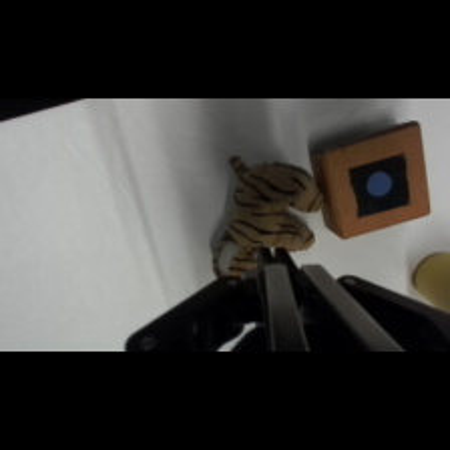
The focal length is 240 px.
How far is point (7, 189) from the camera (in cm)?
27.0
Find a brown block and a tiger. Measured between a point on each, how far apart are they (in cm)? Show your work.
Brown block: pixel (370, 179), depth ≈ 22.7 cm
Tiger: pixel (264, 215), depth ≈ 21.9 cm
Difference across the image ≈ 10.7 cm
Depth difference = 22.7 − 21.9 = 0.8 cm
Distance = √(difference across the image² + depth difference²) = √(10.7² + 0.8²) = 10.7 cm
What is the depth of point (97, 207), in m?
0.27
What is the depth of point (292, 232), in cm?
22.8
